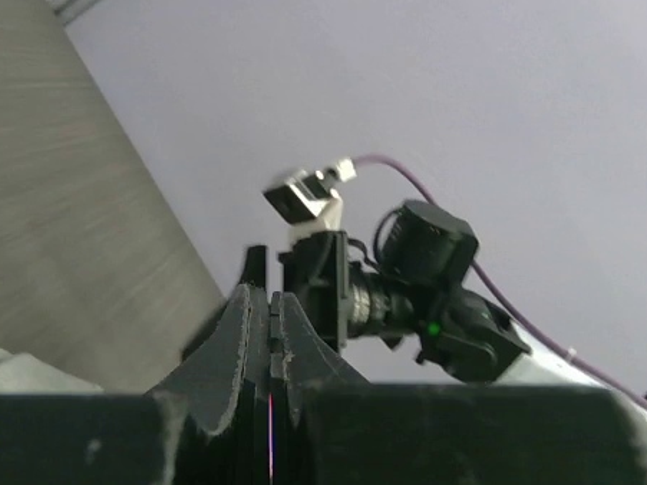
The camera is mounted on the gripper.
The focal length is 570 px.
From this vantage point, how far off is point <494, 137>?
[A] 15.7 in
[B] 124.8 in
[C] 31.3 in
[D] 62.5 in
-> C
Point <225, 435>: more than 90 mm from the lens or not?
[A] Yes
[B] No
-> B
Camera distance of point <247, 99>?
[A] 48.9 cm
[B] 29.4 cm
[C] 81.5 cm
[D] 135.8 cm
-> C
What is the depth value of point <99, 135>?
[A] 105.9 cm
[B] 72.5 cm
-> B
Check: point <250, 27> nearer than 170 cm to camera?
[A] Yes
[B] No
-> A
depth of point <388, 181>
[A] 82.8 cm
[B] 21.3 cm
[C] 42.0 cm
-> A
